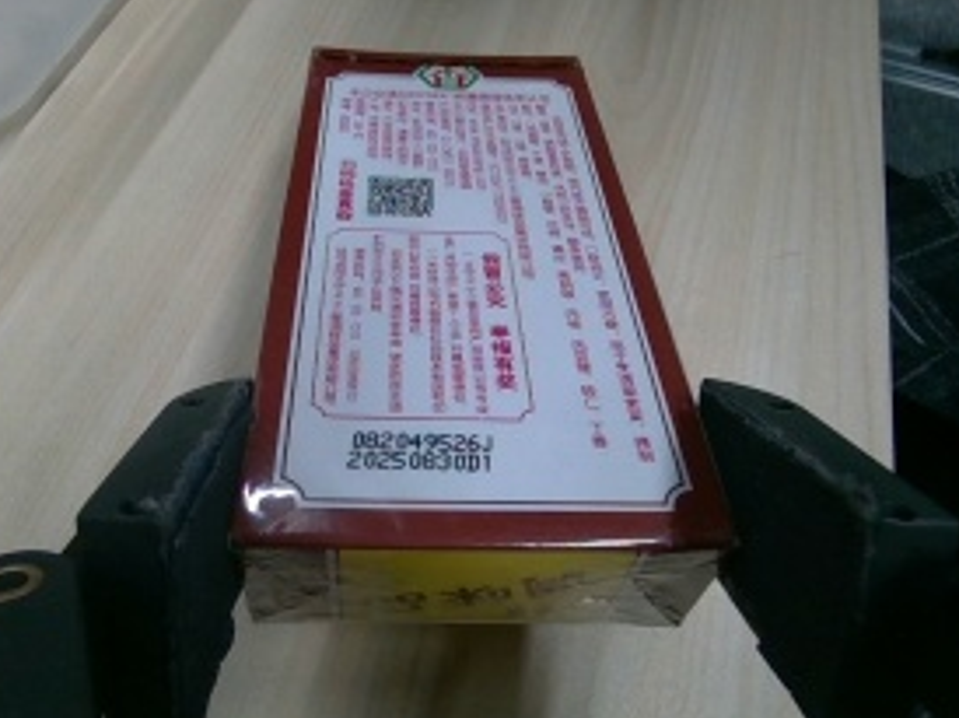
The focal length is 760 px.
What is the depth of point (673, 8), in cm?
22.3
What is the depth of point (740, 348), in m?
0.168
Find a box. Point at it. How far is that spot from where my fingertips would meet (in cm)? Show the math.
Where the fingertips would meet: pixel (474, 436), depth ≈ 11.4 cm
Box: pixel (484, 481), depth ≈ 8.0 cm
Forward = object depth − fingertip depth = 8.0 − 11.4 = -3.4 cm
Right of the fingertips ≈ -0.2 cm
Down from the fingertips ≈ 0.3 cm
Straight-line distance = √(forward² + right² + down²) = √((-3.4)² + (-0.2)² + 0.3²) = 3.4 cm
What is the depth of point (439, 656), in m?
0.133
